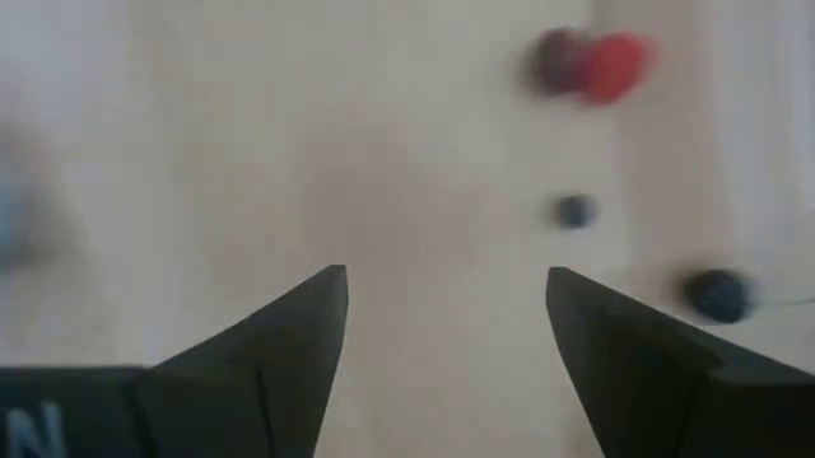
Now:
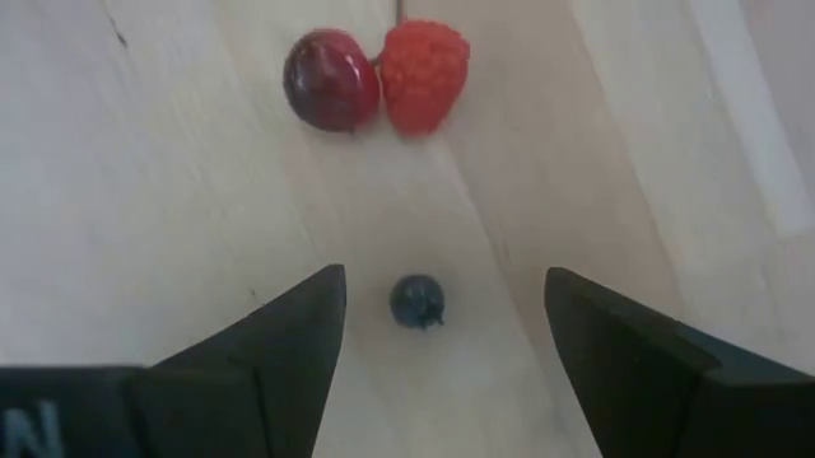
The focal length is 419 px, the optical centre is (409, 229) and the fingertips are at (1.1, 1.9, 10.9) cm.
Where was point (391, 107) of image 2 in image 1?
[593, 84]
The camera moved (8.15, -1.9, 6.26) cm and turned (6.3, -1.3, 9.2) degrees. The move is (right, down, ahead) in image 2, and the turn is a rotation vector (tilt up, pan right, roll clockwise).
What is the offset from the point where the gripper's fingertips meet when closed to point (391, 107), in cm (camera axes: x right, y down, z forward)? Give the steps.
Same point in image 1: (593, 84)
Lens distortion: small
Corrected for the turn = (593, 84) rotated by (-6.3, 1.3, -9.2) degrees = (576, 105)
Shift in x = 576 − 391 = 185 px
Pixels from centre = 576 − 409 = 167 px
Depth = (focal length × move right − pixels from centre × move ahead) / shift = (419 × 8.15 − 167 × 6.26) / 185 = (3414.85 − 1045.42) / 185 = 2369.43 / 185 = 12.8 cm
Right of the camera = (x − centre x) × depth / focal length = (391 − 409) × 12.8 / 419 = -0.5 cm
Down from the camera = (y − centre y) × depth / focal length = (107 − 229) × 12.8 / 419 = -3.7 cm
Offset = (right, down, depth) − fingertips = (-0.5, -3.7, 12.8) − (1.1, 1.9, 10.9) = (-1.6, -5.6, 1.9) cm
Between the fingers? no
